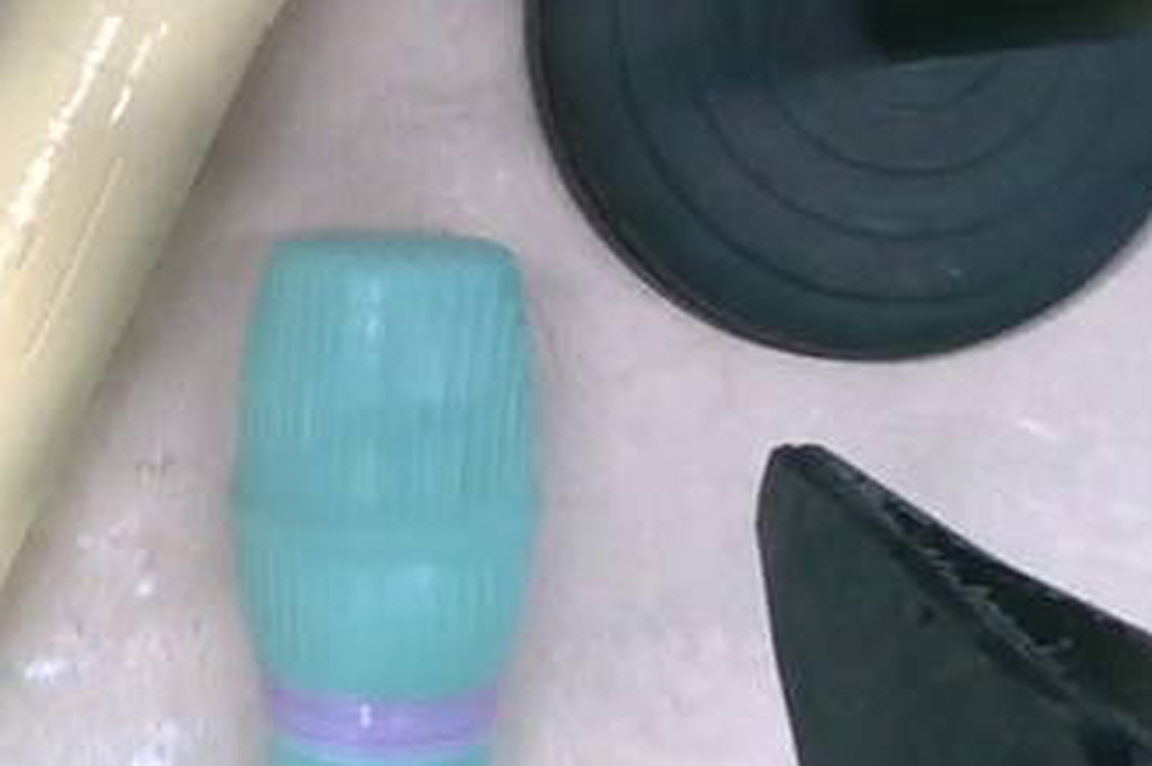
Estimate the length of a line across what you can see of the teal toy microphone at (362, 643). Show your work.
True size ~ 3.7 cm
Endpoints: (253, 643), (516, 643)
Size in the image = 516 - 253 = 263 px
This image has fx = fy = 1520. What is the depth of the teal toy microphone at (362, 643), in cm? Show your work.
Depth = focal length * true size / size in the image = 1520 * 3.7 / 263 = 21.4 cm
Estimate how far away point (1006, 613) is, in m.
0.097
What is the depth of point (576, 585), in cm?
24.6
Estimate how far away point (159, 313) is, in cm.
23.9
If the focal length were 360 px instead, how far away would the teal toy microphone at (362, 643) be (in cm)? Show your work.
Depth = focal length * true size / size in the image = 360 * 3.7 / 263 = 5.1 cm
